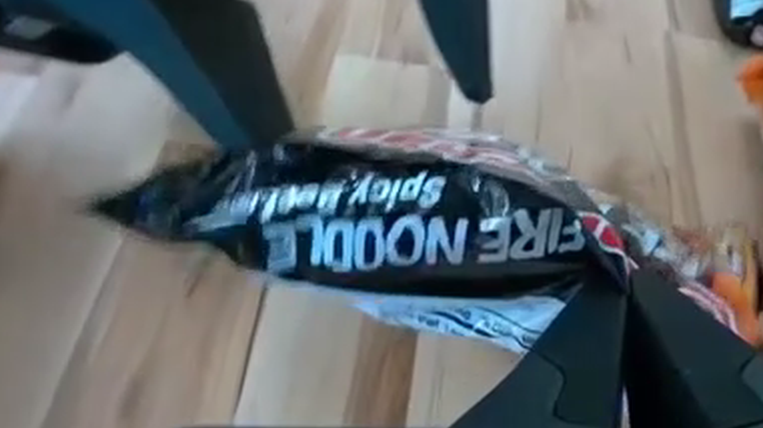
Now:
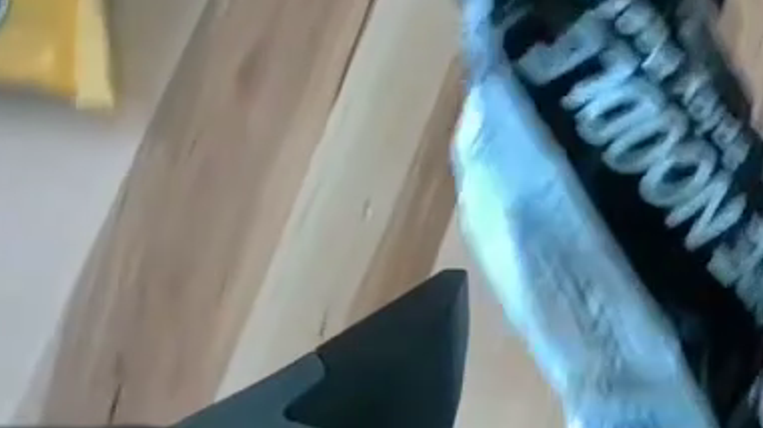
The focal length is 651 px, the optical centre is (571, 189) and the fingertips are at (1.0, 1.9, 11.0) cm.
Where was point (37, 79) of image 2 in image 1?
out of view
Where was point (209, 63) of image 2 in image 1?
[83, 405]
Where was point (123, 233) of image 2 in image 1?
out of view
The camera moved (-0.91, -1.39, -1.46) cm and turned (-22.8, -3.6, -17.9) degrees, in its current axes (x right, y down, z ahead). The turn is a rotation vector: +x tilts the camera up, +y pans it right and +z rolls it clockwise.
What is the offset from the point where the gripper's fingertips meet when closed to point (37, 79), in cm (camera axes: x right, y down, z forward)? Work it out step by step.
Same point in image 1: out of view, so can't triangulate
Depth ≈ 16.4 cm
Right of the camera ≈ -13.7 cm
Down from the camera ≈ -2.8 cm
Offset = (right, down, depth) - fingertips = (-13.7, -2.8, 16.4) - (1.0, 1.9, 11.0) = (-14.7, -4.7, 5.4) cm
Between the fingers? no
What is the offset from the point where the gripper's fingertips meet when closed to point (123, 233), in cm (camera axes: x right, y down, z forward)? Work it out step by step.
Same point in image 1: out of view, so can't triangulate
Depth ≈ 17.4 cm
Right of the camera = (x - centre x) · depth / focal length = (123 - 571) · 17.4 / 651 = -12.0 cm
Down from the camera = (y - centre y) · depth / focal length = (233 - 189) · 17.4 / 651 = 1.2 cm
Offset = (right, down, depth) - fingertips = (-12.0, 1.2, 17.4) - (1.0, 1.9, 11.0) = (-13.0, -0.7, 6.4) cm
Between the fingers? no
